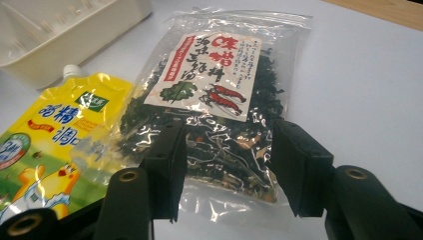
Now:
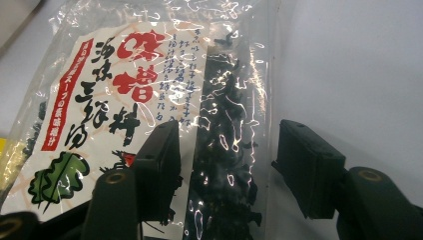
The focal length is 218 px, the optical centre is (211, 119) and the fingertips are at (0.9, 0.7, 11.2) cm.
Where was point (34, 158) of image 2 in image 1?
[160, 83]
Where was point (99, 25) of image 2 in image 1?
[197, 30]
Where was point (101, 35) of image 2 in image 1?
[199, 35]
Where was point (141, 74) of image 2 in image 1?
[225, 54]
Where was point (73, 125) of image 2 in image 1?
[185, 71]
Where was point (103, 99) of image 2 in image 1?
[203, 62]
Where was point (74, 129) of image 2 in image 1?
[186, 72]
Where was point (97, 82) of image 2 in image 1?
[199, 54]
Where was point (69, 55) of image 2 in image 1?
[178, 41]
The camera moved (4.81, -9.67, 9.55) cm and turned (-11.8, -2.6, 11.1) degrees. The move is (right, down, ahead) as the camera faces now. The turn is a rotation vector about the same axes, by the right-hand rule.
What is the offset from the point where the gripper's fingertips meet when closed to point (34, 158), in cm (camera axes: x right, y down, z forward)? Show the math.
In image 1: (160, 83)
Lens distortion: small
With the camera's turn undone = (160, 83) rotated by (11.8, 2.6, -11.1) degrees = (157, 46)
Shift in x = 157 - 34 = 123 px
Pixels from centre = 157 - 211 = -54 px
Depth = (focal length × move right - pixels from centre × move ahead) / shift = (218 × 4.81 - (-54) × 9.55) / 123 = (1048.58 - (-515.7)) / 123 = 1564.28 / 123 = 12.7 cm
Right of the camera = (x - centre x) × depth / focal length = (34 - 211) × 12.7 / 218 = -10.3 cm
Down from the camera = (y - centre y) × depth / focal length = (158 - 119) × 12.7 / 218 = 2.3 cm
From the fingertips = (right, down, depth) - fingertips = (-10.3, 2.3, 12.7) - (0.9, 0.7, 11.2) = (-11.2, 1.6, 1.5) cm
Between the fingers? no
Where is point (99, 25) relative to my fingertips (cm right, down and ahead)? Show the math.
In image 1: (197, 30)
Lens distortion: small
With the camera's turn undone = (197, 30) rotated by (11.8, 2.6, -11.1) degrees = (182, -23)
Shift in x = 182 - 99 = 83 px
Pixels from centre = 182 - 211 = -29 px
Depth = (focal length × move right - pixels from centre × move ahead) / shift = (218 × 4.81 - (-29) × 9.55) / 83 = (1048.58 - (-276.95)) / 83 = 1325.53 / 83 = 16.0 cm
Right of the camera = (x - centre x) × depth / focal length = (99 - 211) × 16.0 / 218 = -8.2 cm
Down from the camera = (y - centre y) × depth / focal length = (25 - 119) × 16.0 / 218 = -6.9 cm
From the fingertips = (right, down, depth) - fingertips = (-8.2, -6.9, 16.0) - (0.9, 0.7, 11.2) = (-9.1, -7.6, 4.8) cm
Between the fingers? no
